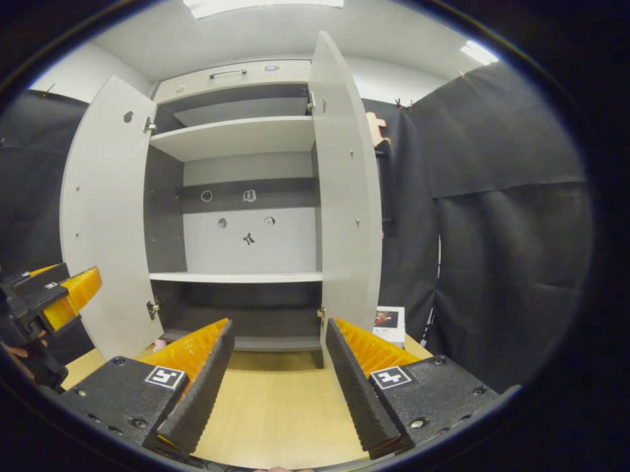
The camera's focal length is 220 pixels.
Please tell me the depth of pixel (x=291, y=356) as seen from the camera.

599 millimetres

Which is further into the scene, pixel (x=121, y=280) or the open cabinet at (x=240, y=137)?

the open cabinet at (x=240, y=137)

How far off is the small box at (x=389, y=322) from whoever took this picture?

592 millimetres

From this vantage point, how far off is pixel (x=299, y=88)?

458 millimetres

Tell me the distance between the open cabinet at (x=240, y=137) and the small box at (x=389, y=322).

782 millimetres

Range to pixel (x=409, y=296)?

1012 millimetres

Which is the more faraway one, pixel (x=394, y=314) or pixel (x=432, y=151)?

pixel (x=432, y=151)

